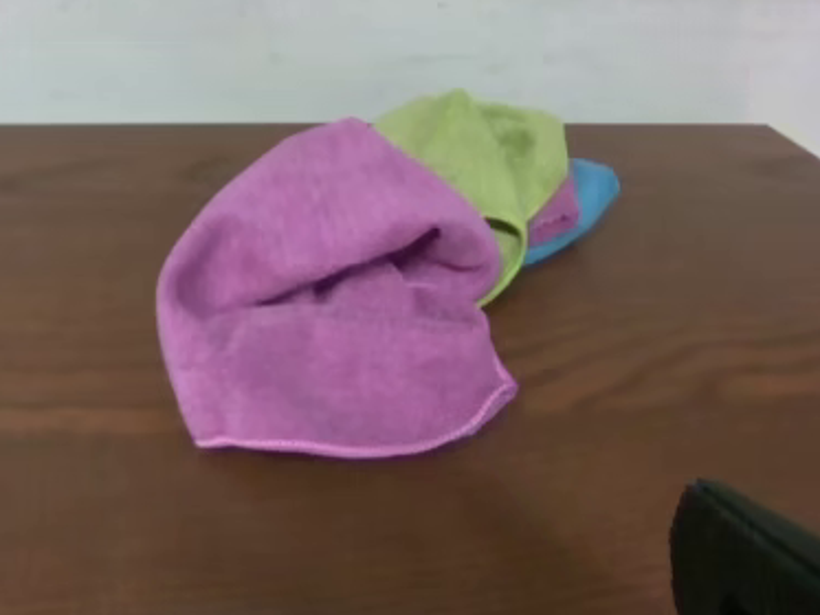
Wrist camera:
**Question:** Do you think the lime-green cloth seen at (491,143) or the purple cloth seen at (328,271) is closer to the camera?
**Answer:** the purple cloth

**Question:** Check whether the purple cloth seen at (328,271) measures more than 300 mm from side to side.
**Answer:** nope

